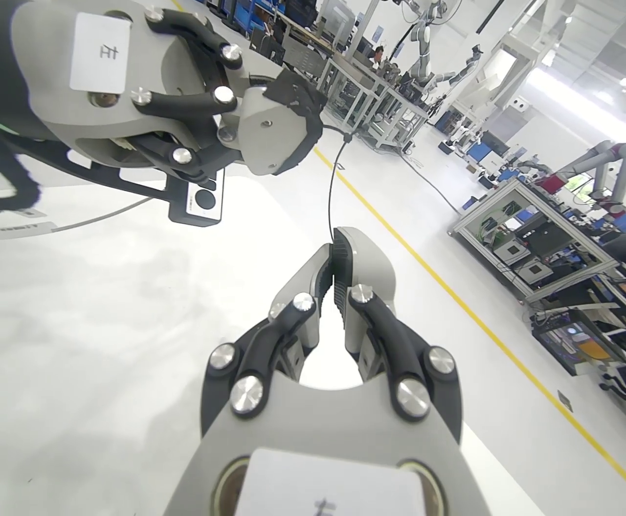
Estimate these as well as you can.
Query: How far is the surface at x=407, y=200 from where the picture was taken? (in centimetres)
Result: 297.9 centimeters
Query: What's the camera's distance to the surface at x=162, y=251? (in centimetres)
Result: 32.0 centimeters
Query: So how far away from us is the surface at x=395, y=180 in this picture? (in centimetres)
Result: 323.6 centimeters
